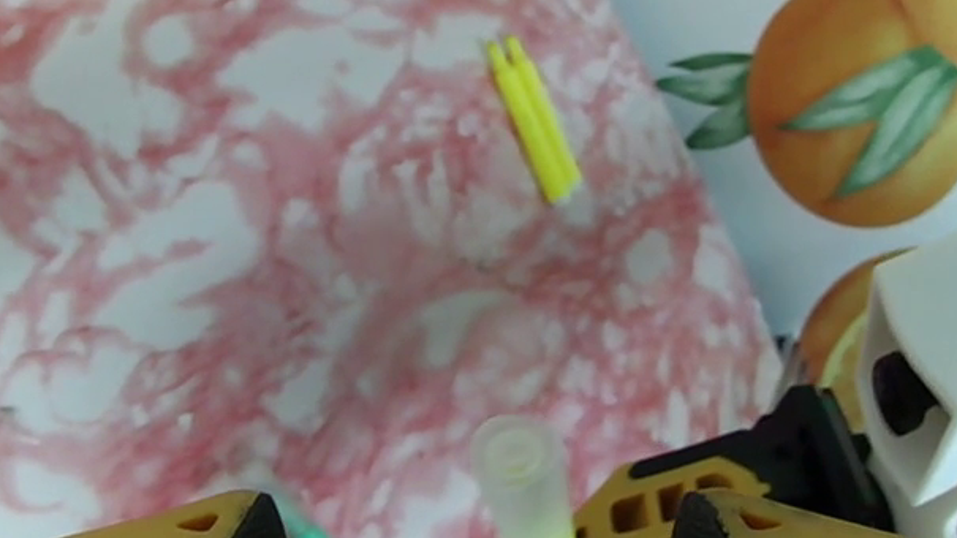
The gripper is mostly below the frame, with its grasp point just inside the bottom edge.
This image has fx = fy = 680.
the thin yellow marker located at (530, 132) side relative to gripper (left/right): Right.
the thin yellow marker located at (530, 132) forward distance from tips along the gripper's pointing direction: 35.7 cm.
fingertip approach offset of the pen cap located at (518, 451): 1.7 cm.
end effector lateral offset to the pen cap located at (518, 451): Right by 0.4 cm.
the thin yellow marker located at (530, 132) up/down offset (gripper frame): Down by 8.1 cm.
